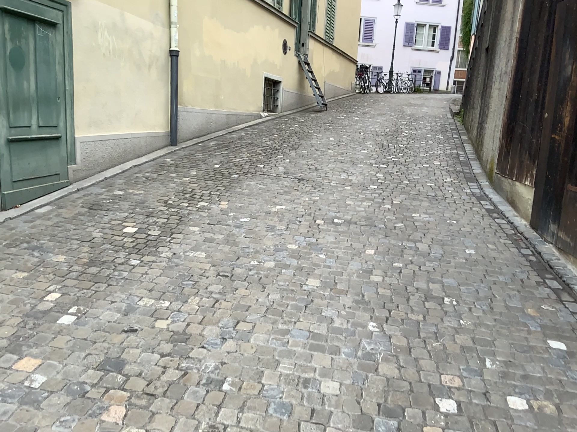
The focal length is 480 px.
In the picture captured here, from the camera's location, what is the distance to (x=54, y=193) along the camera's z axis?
4949mm

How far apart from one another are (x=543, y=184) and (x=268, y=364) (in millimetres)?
3297

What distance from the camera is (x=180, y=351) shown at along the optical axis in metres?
2.51

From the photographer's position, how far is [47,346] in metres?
2.47

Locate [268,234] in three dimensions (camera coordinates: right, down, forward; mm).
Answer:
(-137, 157, 4230)

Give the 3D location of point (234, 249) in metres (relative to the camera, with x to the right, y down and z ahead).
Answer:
(-0.40, 0.27, 3.86)

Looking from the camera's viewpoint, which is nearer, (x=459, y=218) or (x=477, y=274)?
(x=477, y=274)

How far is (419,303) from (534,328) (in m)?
0.69

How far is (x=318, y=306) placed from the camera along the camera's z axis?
3064 millimetres

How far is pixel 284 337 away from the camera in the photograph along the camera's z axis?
269 cm

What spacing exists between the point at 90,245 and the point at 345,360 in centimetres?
226

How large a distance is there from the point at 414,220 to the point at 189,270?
7.99 ft

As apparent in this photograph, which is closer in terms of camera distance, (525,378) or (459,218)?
(525,378)

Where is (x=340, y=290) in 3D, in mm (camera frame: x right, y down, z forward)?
(389, 509, 3295)

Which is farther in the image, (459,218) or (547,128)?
(459,218)

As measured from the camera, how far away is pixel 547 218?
4.32 meters

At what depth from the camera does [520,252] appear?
13.9 feet

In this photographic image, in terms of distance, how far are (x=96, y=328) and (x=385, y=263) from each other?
2.17 m

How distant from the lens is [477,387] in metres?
2.37

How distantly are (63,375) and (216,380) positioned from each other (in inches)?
28.2

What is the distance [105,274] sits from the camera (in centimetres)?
328

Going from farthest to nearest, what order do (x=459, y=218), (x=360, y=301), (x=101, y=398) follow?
1. (x=459, y=218)
2. (x=360, y=301)
3. (x=101, y=398)

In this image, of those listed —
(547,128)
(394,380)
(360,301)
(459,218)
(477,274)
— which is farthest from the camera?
(459,218)
